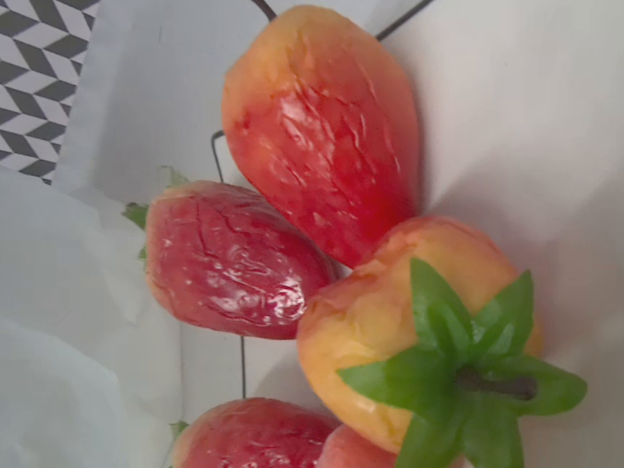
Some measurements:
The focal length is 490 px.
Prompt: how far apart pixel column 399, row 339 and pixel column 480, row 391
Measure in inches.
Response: 0.8 inches

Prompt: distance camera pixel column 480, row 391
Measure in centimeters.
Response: 9.2 centimeters

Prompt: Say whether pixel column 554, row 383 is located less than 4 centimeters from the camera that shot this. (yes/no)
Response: no

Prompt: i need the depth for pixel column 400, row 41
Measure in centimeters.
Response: 18.2 centimeters

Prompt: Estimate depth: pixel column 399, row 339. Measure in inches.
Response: 4.1 inches

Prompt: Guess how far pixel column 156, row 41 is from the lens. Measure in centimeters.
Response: 39.1 centimeters

